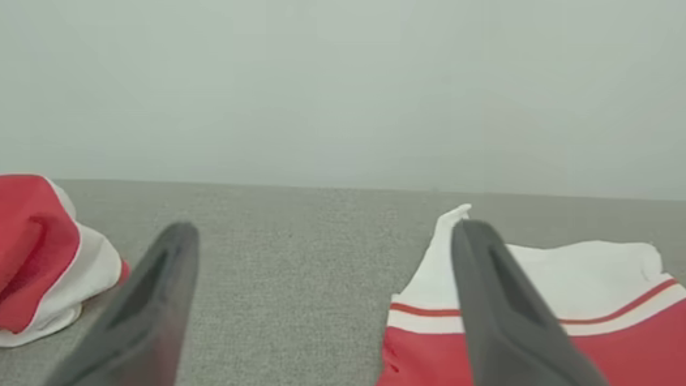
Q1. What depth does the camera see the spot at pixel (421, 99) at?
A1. 24.9 inches

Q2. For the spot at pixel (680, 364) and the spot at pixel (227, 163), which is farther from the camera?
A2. The spot at pixel (227, 163)

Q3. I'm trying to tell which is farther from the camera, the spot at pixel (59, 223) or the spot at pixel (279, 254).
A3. The spot at pixel (279, 254)

